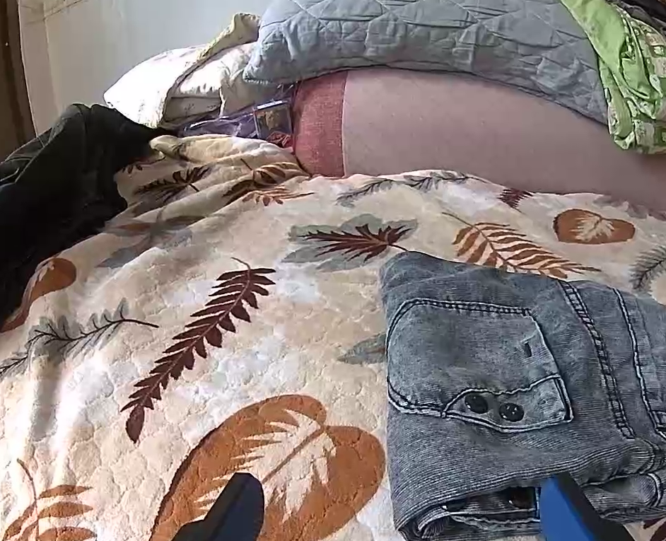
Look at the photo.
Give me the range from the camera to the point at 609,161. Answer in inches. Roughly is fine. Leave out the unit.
24

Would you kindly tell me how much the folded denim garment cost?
I can't tell its price from the photo.

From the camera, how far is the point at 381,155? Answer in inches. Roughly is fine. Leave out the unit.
27

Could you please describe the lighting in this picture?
Soft and fairly bright, like daylight

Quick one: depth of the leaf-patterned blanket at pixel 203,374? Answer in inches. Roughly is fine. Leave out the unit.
13

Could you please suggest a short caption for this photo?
Folded denim on a leaf-patterned blanket

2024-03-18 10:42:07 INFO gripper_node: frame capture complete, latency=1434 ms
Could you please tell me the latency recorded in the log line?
1434 ms

